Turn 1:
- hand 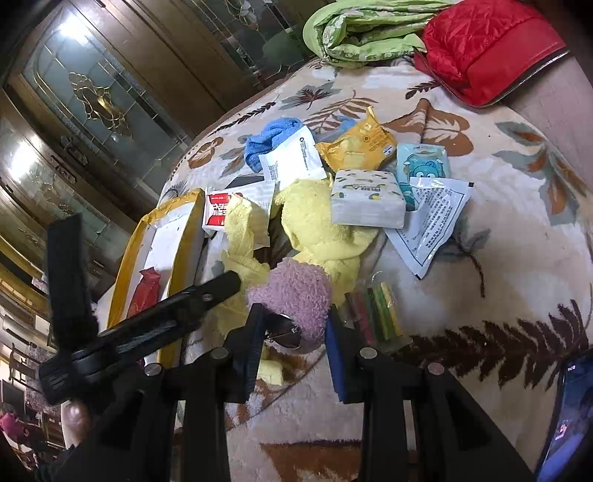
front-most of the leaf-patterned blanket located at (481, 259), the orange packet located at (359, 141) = leaf-patterned blanket
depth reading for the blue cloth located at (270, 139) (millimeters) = 278
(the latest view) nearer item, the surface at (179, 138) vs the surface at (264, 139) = surface at (264, 139)
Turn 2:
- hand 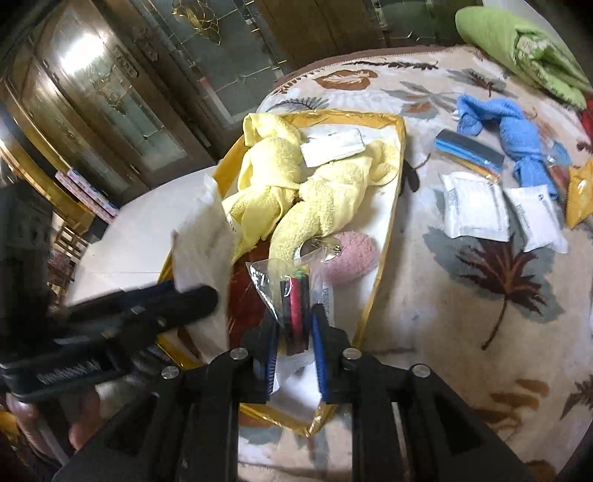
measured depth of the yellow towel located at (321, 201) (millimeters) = 154
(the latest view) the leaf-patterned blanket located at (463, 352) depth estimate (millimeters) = 113
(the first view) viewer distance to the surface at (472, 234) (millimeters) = 144
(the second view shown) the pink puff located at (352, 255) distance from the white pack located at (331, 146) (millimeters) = 93
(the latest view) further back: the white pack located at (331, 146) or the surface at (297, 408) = white pack located at (331, 146)
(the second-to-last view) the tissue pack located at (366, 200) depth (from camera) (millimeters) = 144
